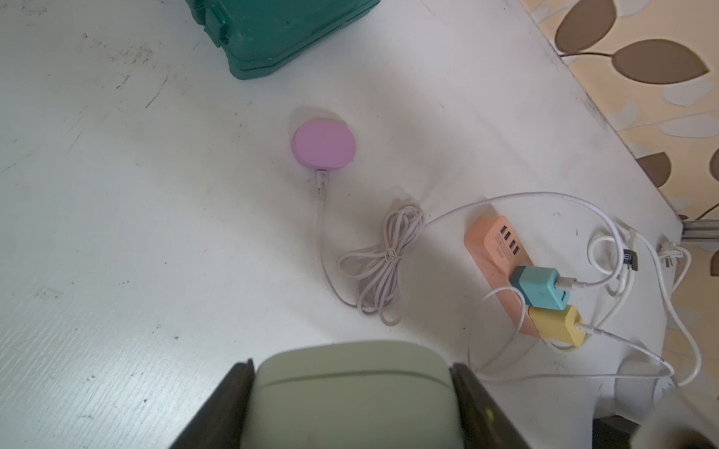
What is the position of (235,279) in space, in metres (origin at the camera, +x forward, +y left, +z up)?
(0.258, 0.106, -0.043)

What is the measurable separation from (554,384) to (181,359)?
0.473m

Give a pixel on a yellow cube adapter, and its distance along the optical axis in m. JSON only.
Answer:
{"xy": [559, 326], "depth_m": 0.354}

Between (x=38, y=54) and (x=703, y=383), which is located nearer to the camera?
(x=38, y=54)

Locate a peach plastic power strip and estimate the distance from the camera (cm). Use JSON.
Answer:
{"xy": [499, 243], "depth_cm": 36.4}

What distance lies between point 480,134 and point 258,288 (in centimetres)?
32.4

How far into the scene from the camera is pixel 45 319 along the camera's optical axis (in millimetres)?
203

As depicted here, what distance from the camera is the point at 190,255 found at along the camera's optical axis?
243mm

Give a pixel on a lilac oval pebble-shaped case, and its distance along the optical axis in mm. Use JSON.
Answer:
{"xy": [324, 143], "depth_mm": 274}

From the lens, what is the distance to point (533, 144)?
44.9cm

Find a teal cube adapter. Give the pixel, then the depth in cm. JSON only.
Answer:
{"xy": [540, 287], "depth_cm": 33.9}

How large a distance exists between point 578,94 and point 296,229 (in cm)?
52.7

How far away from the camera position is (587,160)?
511mm

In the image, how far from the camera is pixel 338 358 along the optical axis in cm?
7.9

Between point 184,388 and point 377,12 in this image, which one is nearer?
point 184,388

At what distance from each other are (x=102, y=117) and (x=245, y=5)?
132mm

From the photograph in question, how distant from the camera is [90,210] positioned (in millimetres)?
215

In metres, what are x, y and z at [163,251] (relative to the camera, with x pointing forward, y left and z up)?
(0.235, 0.153, -0.019)

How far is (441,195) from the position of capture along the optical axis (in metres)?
0.365

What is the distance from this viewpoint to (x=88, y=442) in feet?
0.700
